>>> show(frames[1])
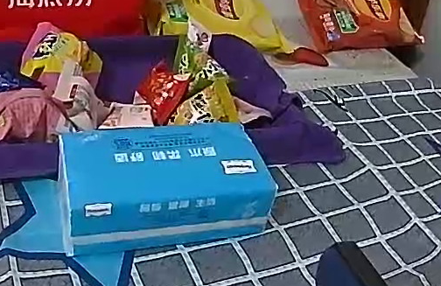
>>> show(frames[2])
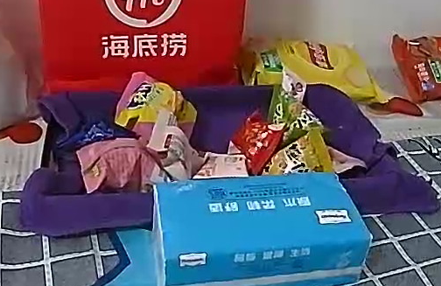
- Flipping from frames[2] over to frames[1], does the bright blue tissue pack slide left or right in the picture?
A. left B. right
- A
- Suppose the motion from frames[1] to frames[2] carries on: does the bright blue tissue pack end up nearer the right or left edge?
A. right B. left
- A
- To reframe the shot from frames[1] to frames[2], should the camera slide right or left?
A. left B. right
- A
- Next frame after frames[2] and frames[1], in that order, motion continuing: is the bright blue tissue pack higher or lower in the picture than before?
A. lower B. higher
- B
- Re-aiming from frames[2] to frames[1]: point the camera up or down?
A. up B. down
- B
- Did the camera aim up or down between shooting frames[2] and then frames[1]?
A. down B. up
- A
